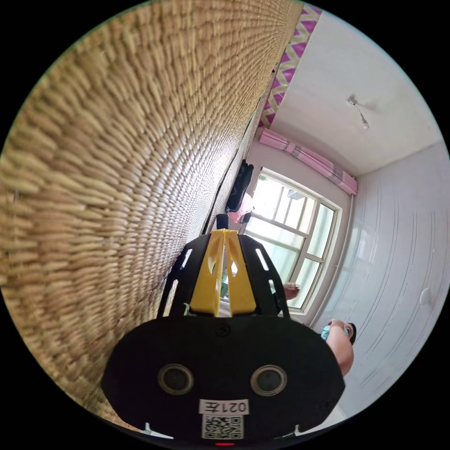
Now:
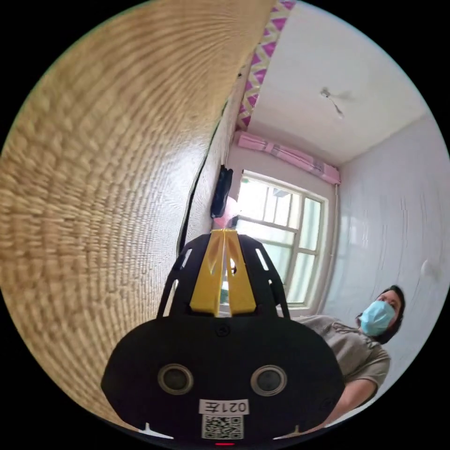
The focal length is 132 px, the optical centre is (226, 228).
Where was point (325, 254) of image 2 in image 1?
[330, 264]
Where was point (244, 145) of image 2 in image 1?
[265, 142]
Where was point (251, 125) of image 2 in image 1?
[275, 123]
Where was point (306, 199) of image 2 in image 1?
[320, 205]
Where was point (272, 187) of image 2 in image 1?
[288, 188]
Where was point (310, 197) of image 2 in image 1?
[325, 203]
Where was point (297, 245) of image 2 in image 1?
[305, 250]
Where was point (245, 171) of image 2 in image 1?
[264, 168]
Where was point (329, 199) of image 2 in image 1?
[343, 208]
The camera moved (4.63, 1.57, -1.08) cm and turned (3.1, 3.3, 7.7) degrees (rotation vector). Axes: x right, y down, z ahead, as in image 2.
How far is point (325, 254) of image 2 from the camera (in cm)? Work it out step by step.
Match in image 1: (330, 264)
Lens distortion: too large to triangulate
Depth by eye ≈ 202.5 cm
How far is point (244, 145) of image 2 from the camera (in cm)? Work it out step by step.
Match in image 1: (265, 142)
Lens distortion: too large to triangulate
Depth by eye ≈ 197.4 cm
